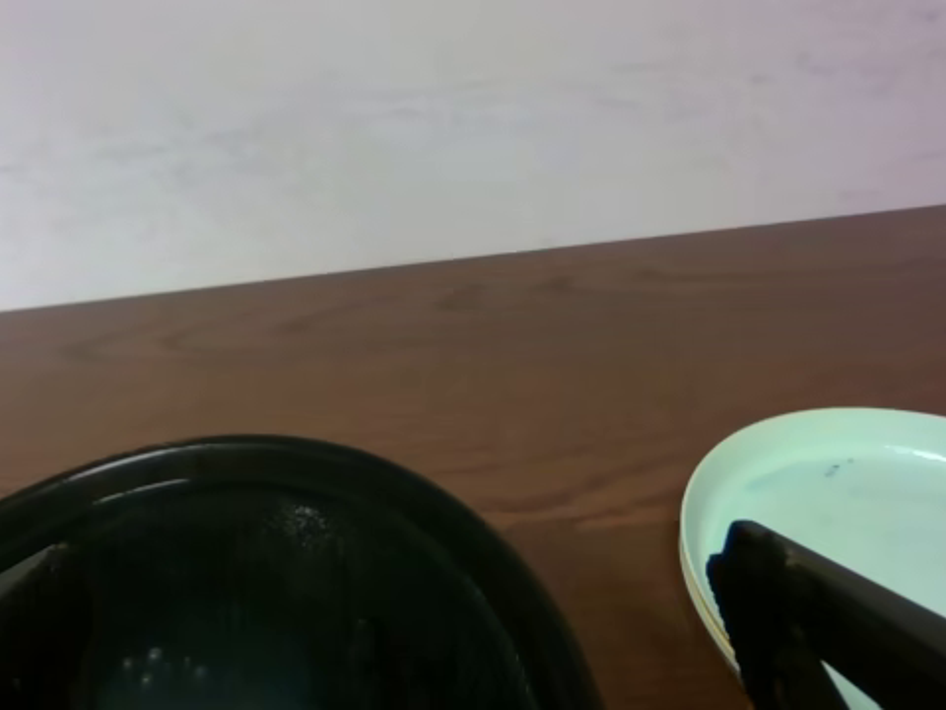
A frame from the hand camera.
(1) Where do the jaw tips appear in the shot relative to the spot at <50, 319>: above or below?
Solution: Below.
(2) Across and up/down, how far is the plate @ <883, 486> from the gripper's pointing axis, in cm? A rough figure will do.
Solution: Right 23 centimetres; down 11 centimetres.
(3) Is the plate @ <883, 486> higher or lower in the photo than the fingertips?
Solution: Higher.
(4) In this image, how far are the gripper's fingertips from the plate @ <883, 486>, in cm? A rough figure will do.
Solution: Roughly 30 centimetres.
